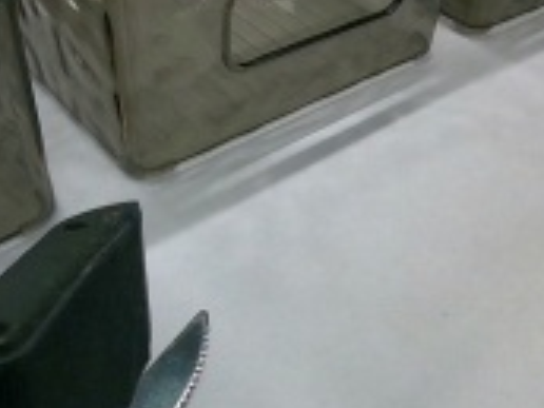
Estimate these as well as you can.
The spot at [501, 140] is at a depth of 25.8cm.
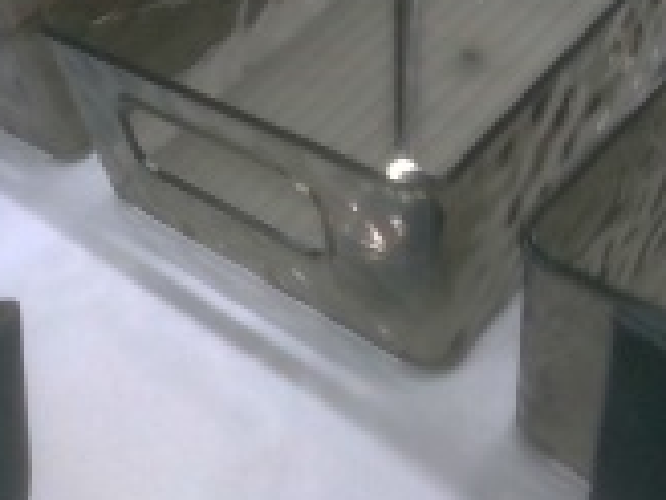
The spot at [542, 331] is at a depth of 20.3cm.
